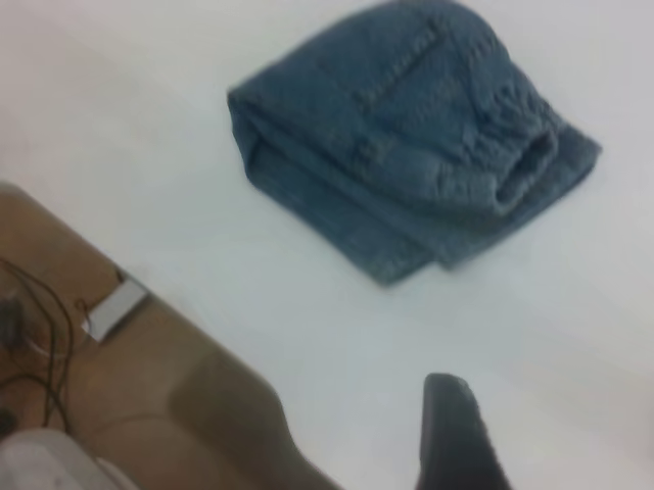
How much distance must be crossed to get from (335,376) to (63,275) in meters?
0.25

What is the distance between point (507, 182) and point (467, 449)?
464 millimetres

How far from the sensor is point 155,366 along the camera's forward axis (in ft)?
1.59

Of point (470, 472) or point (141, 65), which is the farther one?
point (141, 65)

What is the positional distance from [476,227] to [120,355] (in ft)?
1.00

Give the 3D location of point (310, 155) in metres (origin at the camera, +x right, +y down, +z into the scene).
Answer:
(-0.010, -0.084, 0.547)

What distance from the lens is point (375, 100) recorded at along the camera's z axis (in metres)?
0.57

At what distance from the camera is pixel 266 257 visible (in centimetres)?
51.7

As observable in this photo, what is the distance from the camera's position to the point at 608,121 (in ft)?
1.89

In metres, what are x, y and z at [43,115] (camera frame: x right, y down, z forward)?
(-0.271, -0.132, 0.612)

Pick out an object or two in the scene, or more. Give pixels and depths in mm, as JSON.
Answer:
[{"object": "small white box", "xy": [111, 306], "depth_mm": 506}, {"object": "pants", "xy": [410, 133], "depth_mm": 551}]

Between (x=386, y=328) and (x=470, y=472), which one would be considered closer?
(x=470, y=472)

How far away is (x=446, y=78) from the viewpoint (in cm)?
56.6

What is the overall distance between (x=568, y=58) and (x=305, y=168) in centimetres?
29.3

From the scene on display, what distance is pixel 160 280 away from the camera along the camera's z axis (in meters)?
0.51

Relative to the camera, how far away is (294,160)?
55.1 cm

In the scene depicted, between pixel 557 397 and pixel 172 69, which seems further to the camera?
pixel 172 69

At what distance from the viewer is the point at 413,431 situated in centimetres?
44.8
